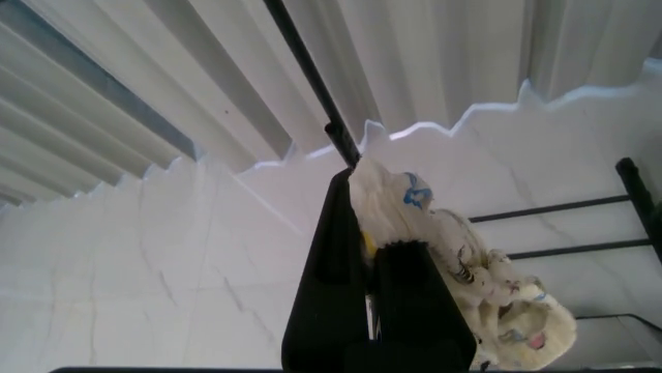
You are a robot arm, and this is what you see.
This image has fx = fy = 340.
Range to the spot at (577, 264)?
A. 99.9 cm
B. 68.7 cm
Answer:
A.
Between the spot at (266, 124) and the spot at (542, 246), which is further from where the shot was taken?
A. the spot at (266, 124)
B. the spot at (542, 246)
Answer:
A.
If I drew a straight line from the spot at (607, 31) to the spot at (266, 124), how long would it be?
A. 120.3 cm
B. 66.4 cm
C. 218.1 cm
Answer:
A.
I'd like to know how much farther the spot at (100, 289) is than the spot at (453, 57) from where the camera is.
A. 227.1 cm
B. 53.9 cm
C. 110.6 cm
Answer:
B.
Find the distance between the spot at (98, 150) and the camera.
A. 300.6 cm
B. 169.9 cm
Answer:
B.
